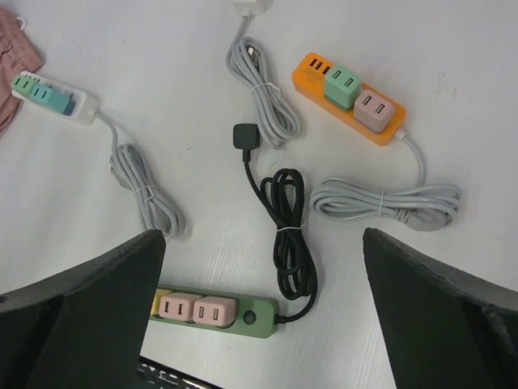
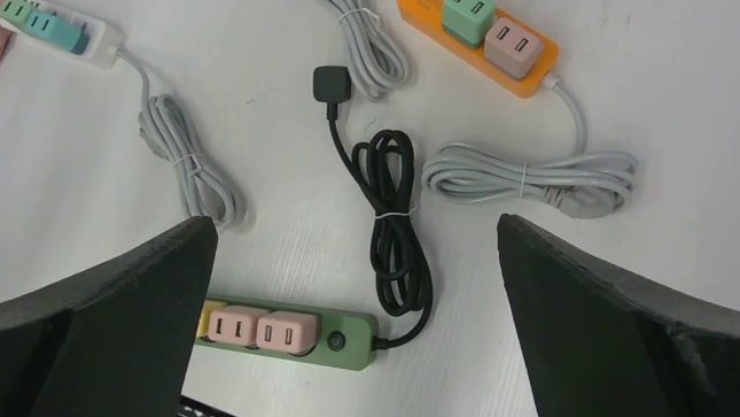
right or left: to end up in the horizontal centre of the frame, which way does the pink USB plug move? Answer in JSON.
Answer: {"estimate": "left"}
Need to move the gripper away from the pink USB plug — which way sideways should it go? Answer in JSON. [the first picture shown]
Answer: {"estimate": "left"}
